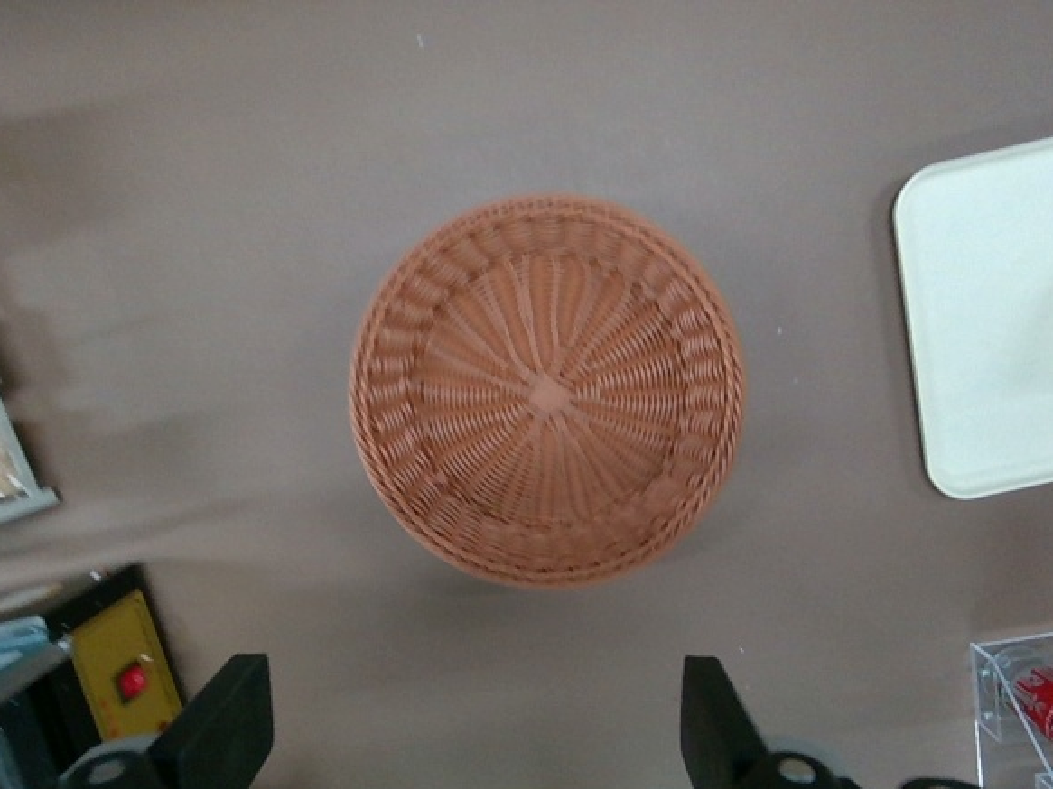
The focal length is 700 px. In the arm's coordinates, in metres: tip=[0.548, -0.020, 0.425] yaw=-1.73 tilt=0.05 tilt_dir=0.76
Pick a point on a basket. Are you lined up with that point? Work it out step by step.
Basket: at (548, 398)
Spot straight below the gripper: (536, 439)
Error right in the picture ≈ 0.010 m
Error up in the picture ≈ 0.033 m
Picture right, in the arm's axes = (cos(yaw), sin(yaw)) = (cos(-1.73), sin(-1.73)) = (-0.159, -0.987)
Picture up, in the arm's axes = (-sin(yaw), cos(yaw)) = (0.987, -0.159)
Move = error right × picture right + error up × picture up = 0.010 × (-0.159, -0.987) + 0.033 × (0.987, -0.159) = (0.031, -0.015) m
Target = tip + move = (0.548, -0.020) + (0.031, -0.015) = (0.579, -0.035) m
Length of the move = √(0.031² + (-0.015)²) = 0.034 m
Lined up (within 0.02 m)? 0.034 ≥ 0.02, so no
